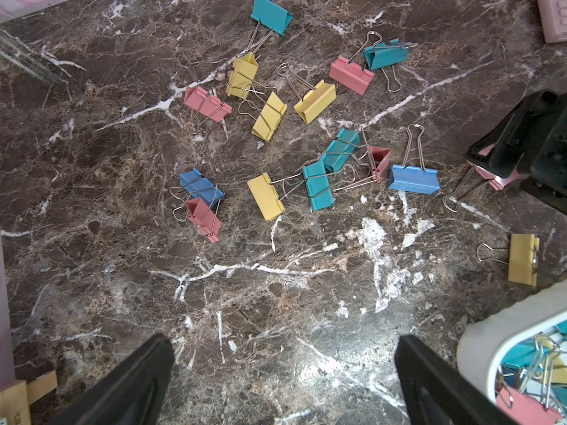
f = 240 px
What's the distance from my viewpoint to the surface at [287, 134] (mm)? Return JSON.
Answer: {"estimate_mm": 308}
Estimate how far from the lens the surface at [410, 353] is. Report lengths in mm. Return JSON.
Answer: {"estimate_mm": 90}
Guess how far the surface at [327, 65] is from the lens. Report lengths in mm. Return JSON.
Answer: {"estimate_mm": 315}
